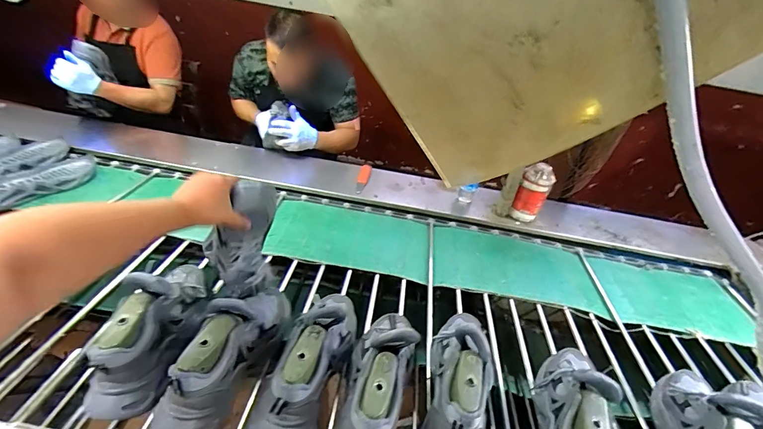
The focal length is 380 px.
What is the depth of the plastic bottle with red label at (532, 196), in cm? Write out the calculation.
Edges: (546, 163), (520, 221)
Real span across the line of sight ≈ 20.7 cm
Apparent span = sqrt((546 - 520)^2 + (221 - 163)^2) = 64 px
Distance = focal length * real span / apparent span = 380 * 20.7 / 64 = 122.9 cm
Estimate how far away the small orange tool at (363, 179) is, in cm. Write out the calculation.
Edges: (368, 164), (357, 193)
Real span across the line of sight ≈ 10.8 cm
Apparent span = sqrt((368 - 357)^2 + (193 - 164)^2) = 31 px
Distance = focal length * real span / apparent span = 380 * 10.8 / 31 = 132.4 cm
